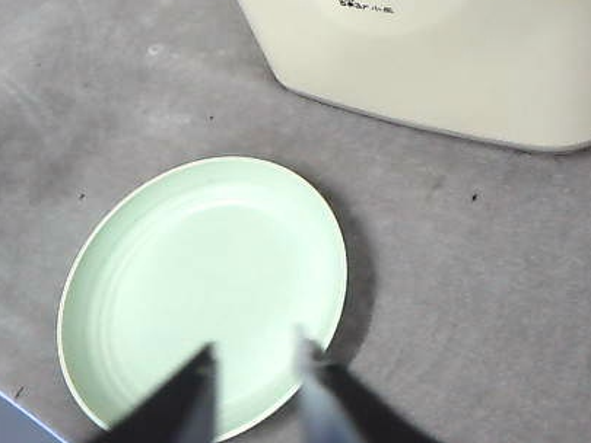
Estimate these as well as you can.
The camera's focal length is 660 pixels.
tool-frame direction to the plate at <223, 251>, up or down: down
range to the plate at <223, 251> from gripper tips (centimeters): 32
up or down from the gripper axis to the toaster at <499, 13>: up
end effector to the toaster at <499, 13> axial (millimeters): 208
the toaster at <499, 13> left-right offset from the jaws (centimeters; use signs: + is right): +11
